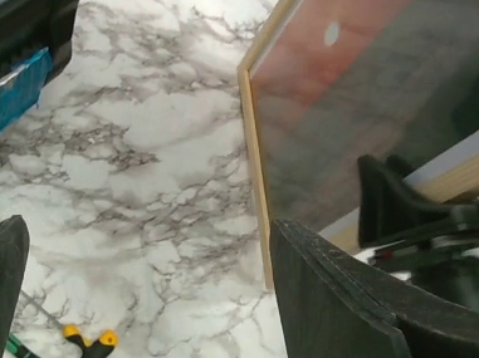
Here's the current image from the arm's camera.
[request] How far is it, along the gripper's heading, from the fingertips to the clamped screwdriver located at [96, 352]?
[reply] about 3.8 inches
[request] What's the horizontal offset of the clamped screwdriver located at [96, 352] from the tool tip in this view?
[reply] left by 2.8 inches
